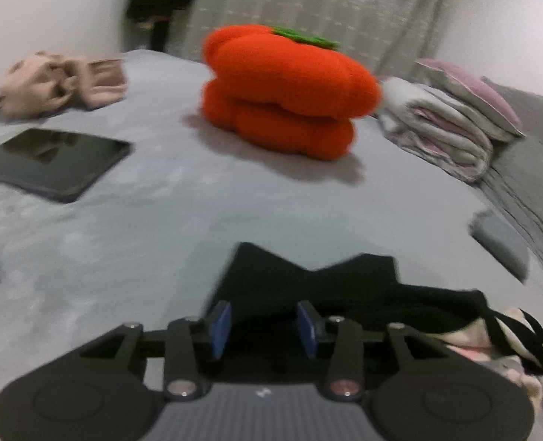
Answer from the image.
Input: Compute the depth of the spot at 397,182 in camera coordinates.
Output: 24.8 inches
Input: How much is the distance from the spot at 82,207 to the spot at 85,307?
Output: 5.1 inches
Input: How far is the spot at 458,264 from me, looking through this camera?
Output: 16.2 inches
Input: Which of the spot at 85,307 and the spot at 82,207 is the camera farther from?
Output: The spot at 82,207
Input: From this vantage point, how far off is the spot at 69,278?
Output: 7.2 inches
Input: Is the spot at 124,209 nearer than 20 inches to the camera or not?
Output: Yes
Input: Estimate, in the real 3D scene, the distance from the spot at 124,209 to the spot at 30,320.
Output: 6.2 inches
